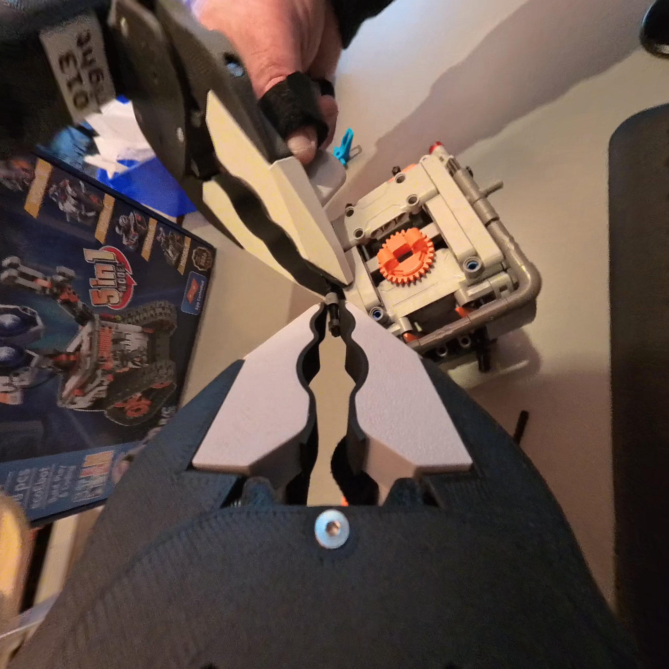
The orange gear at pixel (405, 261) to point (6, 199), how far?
The direct distance between the orange gear at pixel (405, 261) and point (6, 199) works out to 30.6 centimeters.
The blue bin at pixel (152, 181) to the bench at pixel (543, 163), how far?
The direct distance between the blue bin at pixel (152, 181) and the bench at pixel (543, 163) works out to 41.5 centimeters.
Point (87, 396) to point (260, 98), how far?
The direct distance between point (87, 396) and point (260, 98) works out to 30.6 centimeters.
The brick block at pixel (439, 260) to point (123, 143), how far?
The direct distance between the brick block at pixel (439, 260) and point (123, 143) works out to 36.3 centimeters.
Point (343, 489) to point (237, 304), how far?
The direct distance between point (343, 489) and point (237, 304) works out to 23.9 centimeters.
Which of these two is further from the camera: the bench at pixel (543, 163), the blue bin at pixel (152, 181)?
Between the bench at pixel (543, 163) and the blue bin at pixel (152, 181), the greater distance from the camera belongs to the blue bin.
